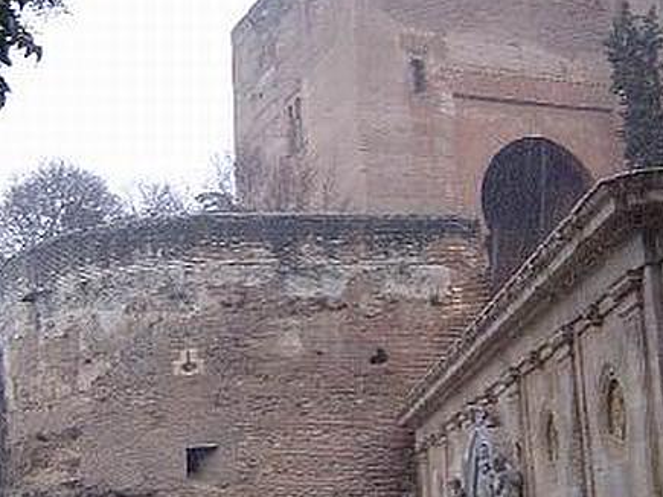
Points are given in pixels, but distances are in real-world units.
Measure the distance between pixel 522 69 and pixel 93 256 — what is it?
8.83 m

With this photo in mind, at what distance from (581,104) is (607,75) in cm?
80

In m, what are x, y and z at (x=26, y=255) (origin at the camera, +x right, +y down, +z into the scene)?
(-4.15, 0.09, 18.72)

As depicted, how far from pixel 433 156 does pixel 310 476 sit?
724 cm

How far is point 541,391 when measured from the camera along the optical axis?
419 inches

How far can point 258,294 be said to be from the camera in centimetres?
1735

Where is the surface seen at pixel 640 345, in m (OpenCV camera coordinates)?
(1.76, 0.56, 8.06)

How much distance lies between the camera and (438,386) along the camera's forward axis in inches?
561

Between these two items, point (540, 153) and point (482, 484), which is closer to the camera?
point (482, 484)

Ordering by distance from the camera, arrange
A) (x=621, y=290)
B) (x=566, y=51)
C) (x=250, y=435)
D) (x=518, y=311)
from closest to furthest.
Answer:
(x=621, y=290)
(x=518, y=311)
(x=250, y=435)
(x=566, y=51)

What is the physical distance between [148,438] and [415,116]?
7.90m

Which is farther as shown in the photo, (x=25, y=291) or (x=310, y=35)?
(x=310, y=35)

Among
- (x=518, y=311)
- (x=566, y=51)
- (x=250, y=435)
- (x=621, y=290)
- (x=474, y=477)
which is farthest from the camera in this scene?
(x=566, y=51)

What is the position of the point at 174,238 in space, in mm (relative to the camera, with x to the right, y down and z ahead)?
(-1989, -128, 17557)

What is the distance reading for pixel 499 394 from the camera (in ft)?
39.4

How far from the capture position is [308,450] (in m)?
16.9

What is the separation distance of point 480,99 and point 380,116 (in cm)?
197

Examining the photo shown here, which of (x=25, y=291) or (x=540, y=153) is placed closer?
(x=25, y=291)

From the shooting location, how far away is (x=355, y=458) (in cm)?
1697

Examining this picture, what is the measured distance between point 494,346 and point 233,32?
16.2 m

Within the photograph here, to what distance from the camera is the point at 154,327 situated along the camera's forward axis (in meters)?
17.4

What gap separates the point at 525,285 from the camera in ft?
33.8

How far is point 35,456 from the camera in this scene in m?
18.0
